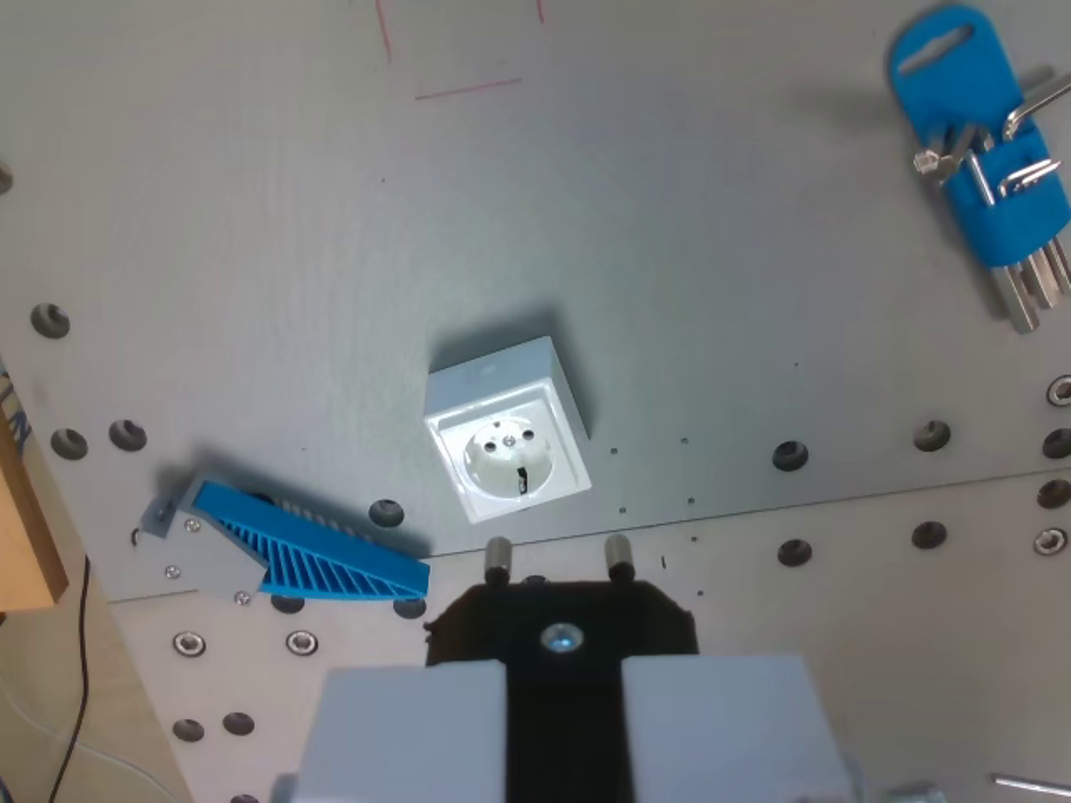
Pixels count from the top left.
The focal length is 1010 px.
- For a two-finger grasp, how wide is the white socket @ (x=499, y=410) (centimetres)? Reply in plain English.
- From the image, the width of the white socket @ (x=499, y=410) is estimated at 6.5 centimetres.
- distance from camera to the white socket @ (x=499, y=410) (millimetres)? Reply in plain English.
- The range from the camera to the white socket @ (x=499, y=410) is 447 millimetres.
